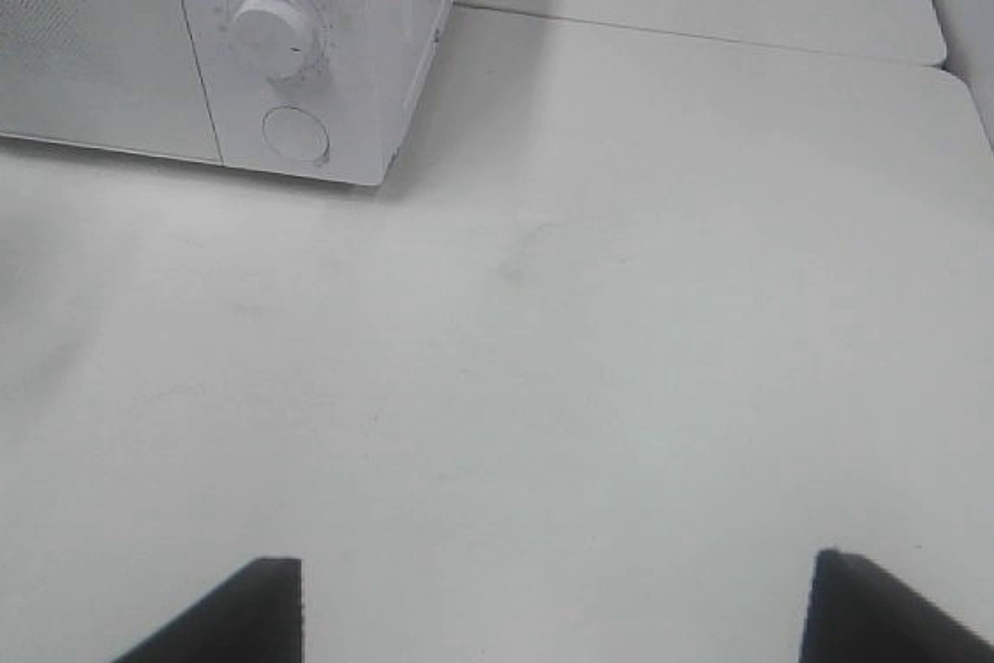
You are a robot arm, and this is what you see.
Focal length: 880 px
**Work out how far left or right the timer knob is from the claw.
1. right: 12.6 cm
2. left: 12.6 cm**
2

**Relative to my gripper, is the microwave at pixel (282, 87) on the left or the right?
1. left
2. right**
1

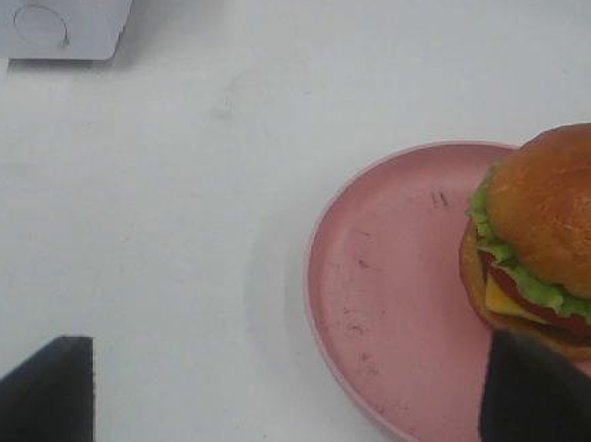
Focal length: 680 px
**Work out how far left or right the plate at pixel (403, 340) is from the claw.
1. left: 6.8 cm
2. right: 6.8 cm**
2

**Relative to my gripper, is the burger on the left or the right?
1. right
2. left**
1

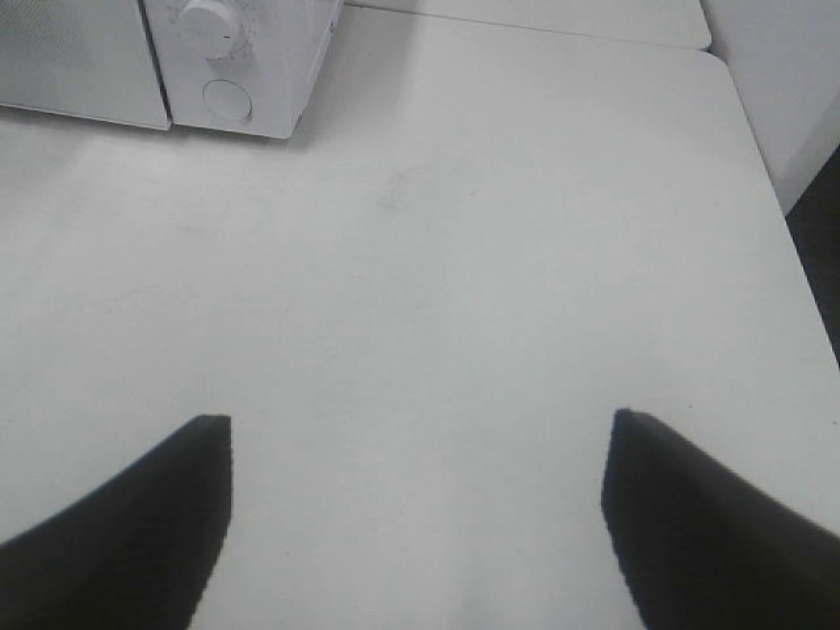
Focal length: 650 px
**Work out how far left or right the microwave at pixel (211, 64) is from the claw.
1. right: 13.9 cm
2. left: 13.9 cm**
2

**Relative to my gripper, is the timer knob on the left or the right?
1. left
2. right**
1

